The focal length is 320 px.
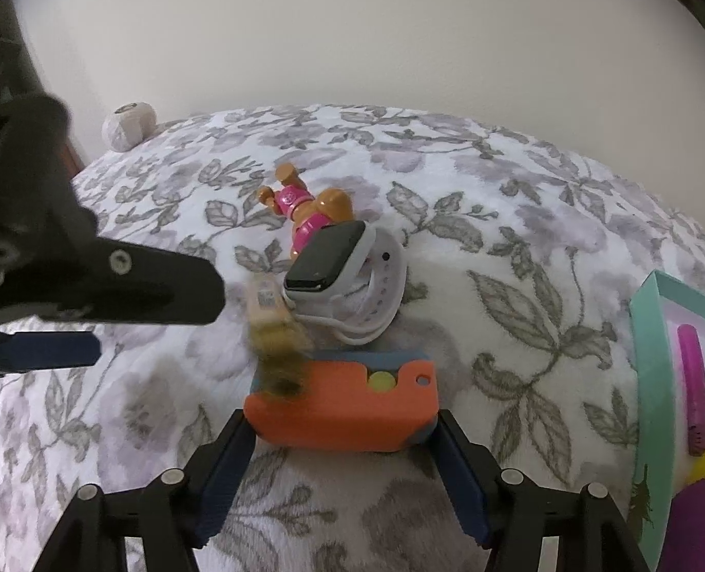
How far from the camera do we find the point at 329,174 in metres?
0.240

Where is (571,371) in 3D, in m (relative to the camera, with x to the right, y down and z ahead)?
(0.104, 0.036, 0.119)

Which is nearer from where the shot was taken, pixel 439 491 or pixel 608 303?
pixel 439 491

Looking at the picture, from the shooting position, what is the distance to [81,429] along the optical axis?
0.121 metres

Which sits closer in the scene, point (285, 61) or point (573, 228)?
point (573, 228)

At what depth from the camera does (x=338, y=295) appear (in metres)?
0.115

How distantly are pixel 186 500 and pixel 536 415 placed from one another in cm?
13.1

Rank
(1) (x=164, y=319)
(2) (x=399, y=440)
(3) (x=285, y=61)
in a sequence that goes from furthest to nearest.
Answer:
(3) (x=285, y=61)
(2) (x=399, y=440)
(1) (x=164, y=319)

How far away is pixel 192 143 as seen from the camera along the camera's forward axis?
0.362 meters

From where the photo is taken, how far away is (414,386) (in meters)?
0.101

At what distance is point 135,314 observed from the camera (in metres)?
0.054

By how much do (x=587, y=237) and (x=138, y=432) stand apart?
0.963ft

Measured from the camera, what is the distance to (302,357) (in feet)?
0.351

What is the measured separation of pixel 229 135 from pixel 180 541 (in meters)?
0.413

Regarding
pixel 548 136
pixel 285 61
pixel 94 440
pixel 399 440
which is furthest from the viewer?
pixel 285 61

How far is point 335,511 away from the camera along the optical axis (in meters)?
0.096

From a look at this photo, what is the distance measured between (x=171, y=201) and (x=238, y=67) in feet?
1.038

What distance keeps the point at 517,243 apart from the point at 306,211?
12.3cm

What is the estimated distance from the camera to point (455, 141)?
262 mm

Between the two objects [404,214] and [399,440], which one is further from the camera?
[404,214]

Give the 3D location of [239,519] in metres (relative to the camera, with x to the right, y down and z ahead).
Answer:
(-0.045, 0.091, 0.094)

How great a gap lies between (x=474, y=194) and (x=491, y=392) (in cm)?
14.2

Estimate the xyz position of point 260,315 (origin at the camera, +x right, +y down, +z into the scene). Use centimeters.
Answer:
(-3.3, 1.0, 10.8)
